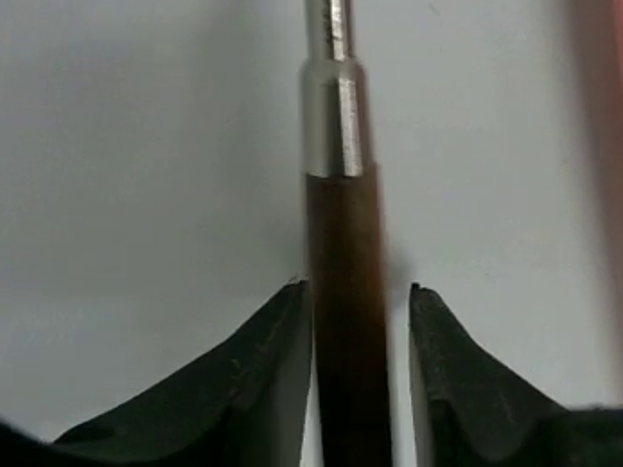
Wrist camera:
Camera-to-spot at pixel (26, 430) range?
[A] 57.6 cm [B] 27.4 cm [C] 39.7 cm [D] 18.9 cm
[D]

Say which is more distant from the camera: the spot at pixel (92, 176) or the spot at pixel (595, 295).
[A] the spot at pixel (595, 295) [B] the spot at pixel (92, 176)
[A]

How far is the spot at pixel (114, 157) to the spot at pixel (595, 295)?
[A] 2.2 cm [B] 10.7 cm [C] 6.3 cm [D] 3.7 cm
[B]

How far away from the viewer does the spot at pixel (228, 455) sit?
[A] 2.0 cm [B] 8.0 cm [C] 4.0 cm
[B]

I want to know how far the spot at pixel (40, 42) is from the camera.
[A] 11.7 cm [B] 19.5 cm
[A]

